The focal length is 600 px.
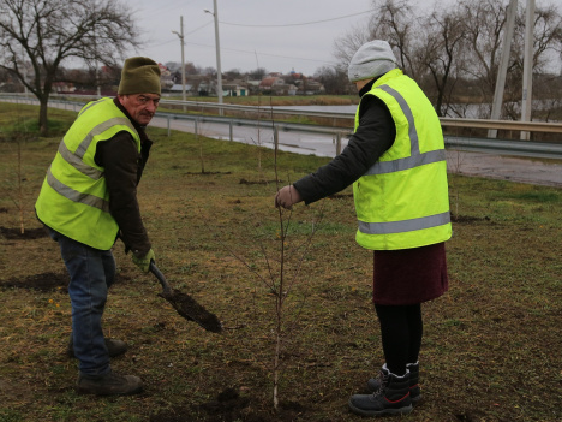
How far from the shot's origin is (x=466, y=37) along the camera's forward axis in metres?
28.8

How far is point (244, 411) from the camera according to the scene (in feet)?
10.1

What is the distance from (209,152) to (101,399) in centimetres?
1557

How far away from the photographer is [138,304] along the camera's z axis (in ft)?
15.7

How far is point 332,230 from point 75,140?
4804 mm

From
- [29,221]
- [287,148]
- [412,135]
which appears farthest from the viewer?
[287,148]

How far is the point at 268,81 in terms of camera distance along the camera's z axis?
36.4 m

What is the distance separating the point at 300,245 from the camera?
6464mm

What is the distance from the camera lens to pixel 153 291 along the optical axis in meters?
5.15

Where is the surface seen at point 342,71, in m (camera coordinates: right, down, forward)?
(2.76, -6.23, 27.06)

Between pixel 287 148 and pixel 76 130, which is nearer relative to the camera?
pixel 76 130

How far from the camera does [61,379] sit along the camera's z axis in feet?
11.3

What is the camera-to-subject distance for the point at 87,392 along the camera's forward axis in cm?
325

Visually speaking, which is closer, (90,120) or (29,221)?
(90,120)

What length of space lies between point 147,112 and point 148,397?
1.56 m

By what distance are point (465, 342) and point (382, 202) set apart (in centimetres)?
164

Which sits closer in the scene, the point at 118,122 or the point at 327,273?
the point at 118,122

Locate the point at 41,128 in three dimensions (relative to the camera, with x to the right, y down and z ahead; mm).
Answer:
(-10653, -3680, 26388)

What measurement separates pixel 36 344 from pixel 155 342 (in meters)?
0.78

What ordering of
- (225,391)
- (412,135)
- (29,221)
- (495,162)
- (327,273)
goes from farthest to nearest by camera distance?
(495,162) > (29,221) > (327,273) > (225,391) > (412,135)

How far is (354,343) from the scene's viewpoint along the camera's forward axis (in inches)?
156

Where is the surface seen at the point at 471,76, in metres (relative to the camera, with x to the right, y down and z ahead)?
(9.20, -6.51, 29.46)

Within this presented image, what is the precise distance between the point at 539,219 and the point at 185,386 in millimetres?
6238
